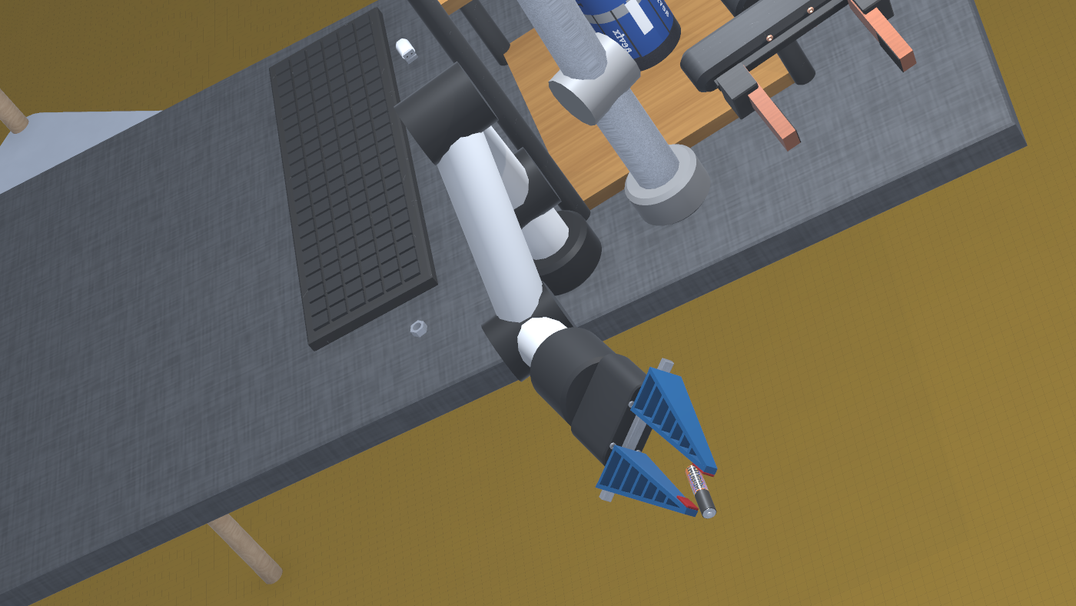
which of the battery at 701,492 and the nut at 418,328 does the camera see from farther away
nut
Is the camera more than 1.1 metres away from the plug at 406,50?
yes
What distance separates the keyboard at 350,181 from the camera (meters)?
2.43
I need to know which is nearer the camera, pixel 449,18 or pixel 1021,351.
pixel 449,18
Which sits closer to the camera, pixel 665,334 or pixel 459,20, in this frame?
pixel 459,20
is pixel 792,527 more distant from the lens than pixel 811,36
yes
